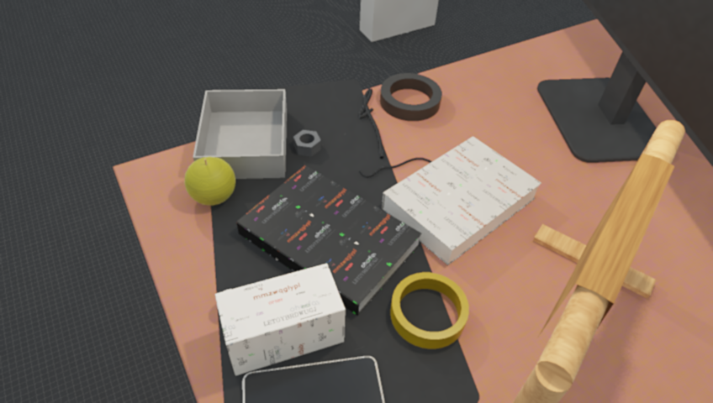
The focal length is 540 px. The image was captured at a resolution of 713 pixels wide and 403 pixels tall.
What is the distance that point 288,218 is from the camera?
0.746 m

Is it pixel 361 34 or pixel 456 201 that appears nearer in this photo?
pixel 456 201

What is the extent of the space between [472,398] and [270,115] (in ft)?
1.842

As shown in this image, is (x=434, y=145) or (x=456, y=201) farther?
(x=434, y=145)

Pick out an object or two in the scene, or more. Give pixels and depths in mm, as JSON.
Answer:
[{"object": "book", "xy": [330, 235], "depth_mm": 729}]

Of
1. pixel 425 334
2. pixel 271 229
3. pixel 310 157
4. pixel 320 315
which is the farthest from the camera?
pixel 310 157

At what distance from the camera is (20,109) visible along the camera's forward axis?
2041 mm

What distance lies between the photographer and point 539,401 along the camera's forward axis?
1.294ft

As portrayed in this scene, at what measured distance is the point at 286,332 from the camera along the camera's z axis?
0.589 meters

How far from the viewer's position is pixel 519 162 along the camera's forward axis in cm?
87.8

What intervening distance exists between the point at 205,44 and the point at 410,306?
201.4cm

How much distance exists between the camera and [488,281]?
72.0 centimetres

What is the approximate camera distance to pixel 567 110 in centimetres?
95.8

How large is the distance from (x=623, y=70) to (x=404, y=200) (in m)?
0.444

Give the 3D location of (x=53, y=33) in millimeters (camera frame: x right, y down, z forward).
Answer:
(-1338, -744, 2398)

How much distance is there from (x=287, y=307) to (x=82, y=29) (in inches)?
91.80

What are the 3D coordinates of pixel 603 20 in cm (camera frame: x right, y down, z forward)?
(42.0, -30.8, 92.3)

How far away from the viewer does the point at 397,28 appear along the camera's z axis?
245.5cm
